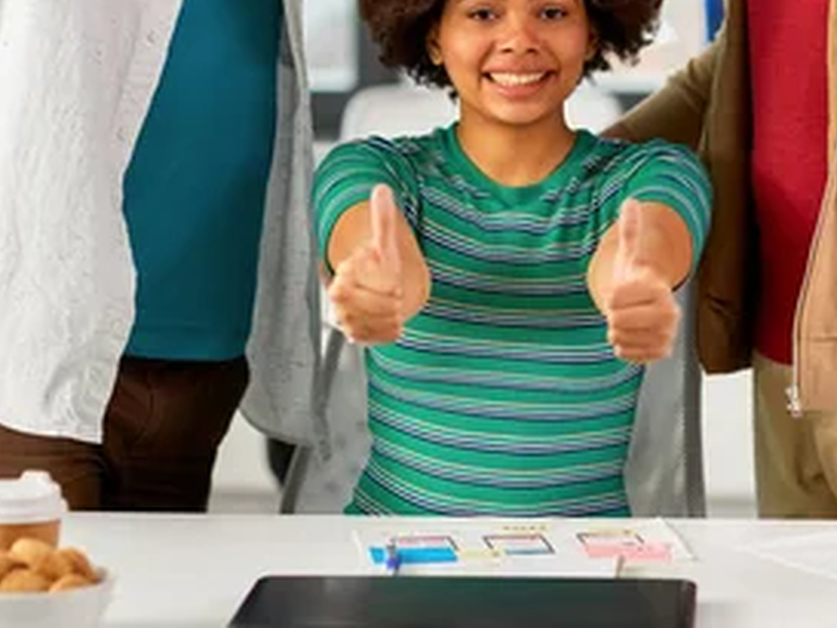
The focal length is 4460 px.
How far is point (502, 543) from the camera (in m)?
3.616
